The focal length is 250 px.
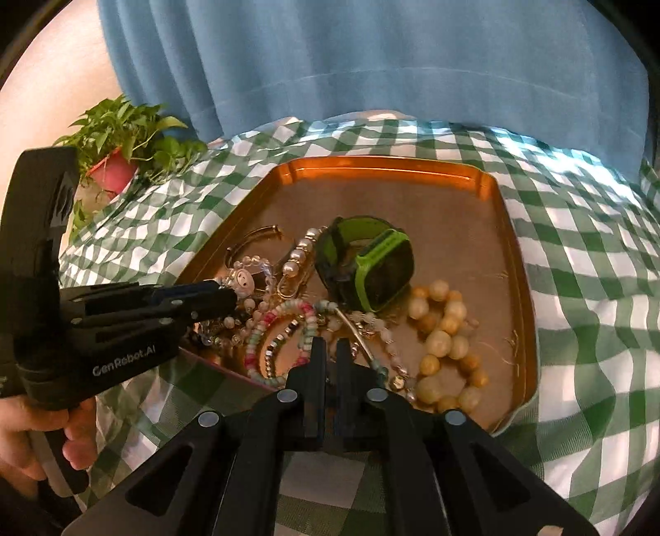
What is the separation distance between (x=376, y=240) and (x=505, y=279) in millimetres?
102

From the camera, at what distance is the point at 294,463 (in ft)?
0.310

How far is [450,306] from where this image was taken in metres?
0.122

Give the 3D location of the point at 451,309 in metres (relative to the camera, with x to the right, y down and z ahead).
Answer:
(0.064, 0.015, 0.121)

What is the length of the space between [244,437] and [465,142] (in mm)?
404

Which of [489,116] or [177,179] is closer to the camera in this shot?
[489,116]

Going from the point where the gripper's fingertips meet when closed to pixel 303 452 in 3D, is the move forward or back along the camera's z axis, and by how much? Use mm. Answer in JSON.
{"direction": "back", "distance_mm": 31}

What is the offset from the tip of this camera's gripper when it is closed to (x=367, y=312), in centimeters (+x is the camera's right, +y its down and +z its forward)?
(2.1, -1.8, 1.2)

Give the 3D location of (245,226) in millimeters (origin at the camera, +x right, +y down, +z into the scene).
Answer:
(-85, -55, 247)

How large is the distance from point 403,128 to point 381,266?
364 millimetres

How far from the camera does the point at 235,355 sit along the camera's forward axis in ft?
0.489

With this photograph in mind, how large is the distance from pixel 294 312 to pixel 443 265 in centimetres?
10.8

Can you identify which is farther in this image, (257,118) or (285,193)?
(257,118)

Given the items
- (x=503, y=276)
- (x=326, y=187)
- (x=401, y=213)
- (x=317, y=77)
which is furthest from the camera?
(x=317, y=77)

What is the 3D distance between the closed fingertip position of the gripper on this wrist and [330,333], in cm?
1.8

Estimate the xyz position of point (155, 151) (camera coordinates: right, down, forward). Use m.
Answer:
(-0.434, -0.323, 0.464)

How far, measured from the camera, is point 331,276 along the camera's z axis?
14.0 cm

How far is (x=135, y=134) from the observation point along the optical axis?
1.208 ft

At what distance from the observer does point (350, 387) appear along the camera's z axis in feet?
0.277

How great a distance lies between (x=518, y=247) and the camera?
137mm

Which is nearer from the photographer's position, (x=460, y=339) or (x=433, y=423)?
(x=433, y=423)

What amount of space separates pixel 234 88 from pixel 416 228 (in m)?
0.493

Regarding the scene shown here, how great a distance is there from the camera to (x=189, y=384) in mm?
135

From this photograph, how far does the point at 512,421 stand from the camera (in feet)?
0.284

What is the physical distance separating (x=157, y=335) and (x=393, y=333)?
122 millimetres

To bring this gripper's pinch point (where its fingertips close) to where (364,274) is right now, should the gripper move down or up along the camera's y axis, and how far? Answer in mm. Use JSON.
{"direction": "up", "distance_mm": 39}

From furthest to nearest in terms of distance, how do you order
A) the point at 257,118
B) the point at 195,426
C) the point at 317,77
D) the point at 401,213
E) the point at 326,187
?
the point at 257,118
the point at 317,77
the point at 326,187
the point at 401,213
the point at 195,426
